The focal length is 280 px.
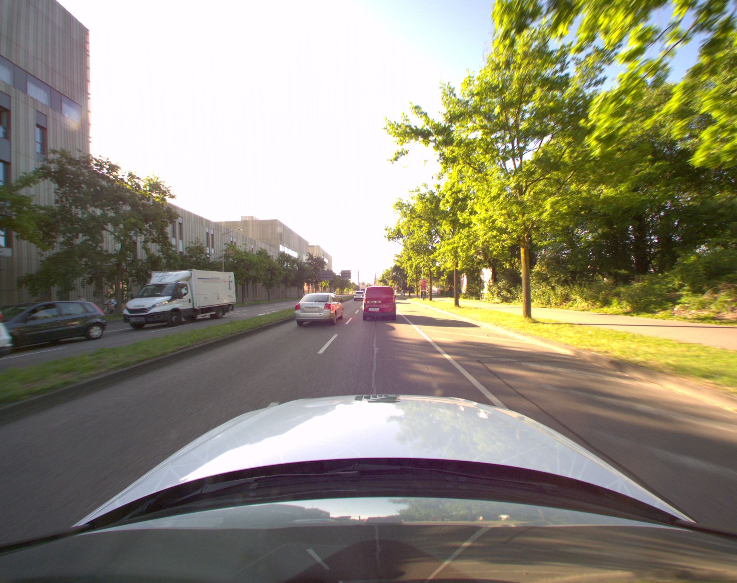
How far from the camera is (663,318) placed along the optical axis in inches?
403

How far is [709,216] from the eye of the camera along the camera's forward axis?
13.3 meters

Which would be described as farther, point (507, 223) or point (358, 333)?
point (507, 223)

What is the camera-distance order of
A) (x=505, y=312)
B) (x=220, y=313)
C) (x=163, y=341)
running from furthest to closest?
(x=220, y=313)
(x=505, y=312)
(x=163, y=341)

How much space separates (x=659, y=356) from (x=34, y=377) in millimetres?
10844

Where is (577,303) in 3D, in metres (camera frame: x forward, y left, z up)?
(15.77, -11.68, -0.77)

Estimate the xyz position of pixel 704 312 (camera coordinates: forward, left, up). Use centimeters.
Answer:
(1006, -1207, -80)

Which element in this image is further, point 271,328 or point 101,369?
point 271,328

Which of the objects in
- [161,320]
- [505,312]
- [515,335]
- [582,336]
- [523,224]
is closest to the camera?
[582,336]

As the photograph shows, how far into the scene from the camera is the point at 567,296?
1817 centimetres

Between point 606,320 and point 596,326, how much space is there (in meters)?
1.76

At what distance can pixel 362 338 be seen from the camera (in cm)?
872

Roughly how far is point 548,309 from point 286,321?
14.4 meters

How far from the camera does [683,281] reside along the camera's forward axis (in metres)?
12.1

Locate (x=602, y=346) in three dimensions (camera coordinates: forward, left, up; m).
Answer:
(6.50, -5.39, -1.31)

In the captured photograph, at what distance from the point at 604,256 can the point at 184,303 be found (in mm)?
24536

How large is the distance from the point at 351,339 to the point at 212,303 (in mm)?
11661

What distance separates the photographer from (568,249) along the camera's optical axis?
1857cm

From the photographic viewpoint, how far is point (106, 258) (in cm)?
1877

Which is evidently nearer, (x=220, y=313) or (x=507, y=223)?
(x=507, y=223)

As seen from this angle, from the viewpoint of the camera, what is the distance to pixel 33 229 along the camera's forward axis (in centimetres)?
1453

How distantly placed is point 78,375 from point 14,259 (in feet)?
90.0

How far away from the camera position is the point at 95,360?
17.0ft
